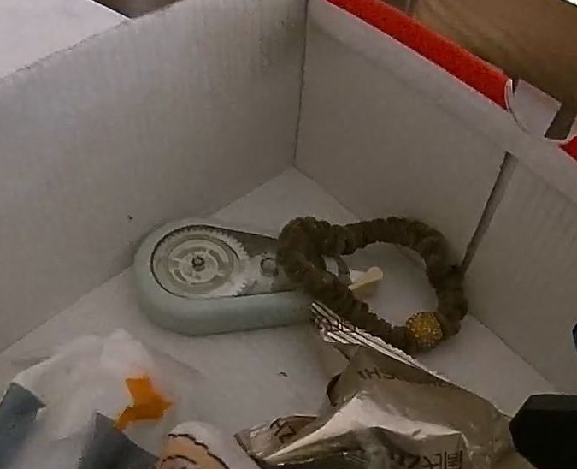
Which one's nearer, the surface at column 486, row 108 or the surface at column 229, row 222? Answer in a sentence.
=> Of the two, the surface at column 486, row 108 and the surface at column 229, row 222, the one nearest the camera is the surface at column 486, row 108.
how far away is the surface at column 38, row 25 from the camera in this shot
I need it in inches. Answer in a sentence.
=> Along the camera's viewing axis, the surface at column 38, row 25 is 16.2 inches out.
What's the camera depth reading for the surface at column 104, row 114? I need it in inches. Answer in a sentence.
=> Looking through the camera, the surface at column 104, row 114 is about 8.4 inches away.
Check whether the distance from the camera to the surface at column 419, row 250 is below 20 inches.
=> Yes.
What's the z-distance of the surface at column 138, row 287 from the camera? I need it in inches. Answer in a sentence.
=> The range from the camera to the surface at column 138, row 287 is 9.7 inches.
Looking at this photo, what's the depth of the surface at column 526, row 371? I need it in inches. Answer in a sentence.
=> The surface at column 526, row 371 lies at roughly 9.9 inches from the camera.
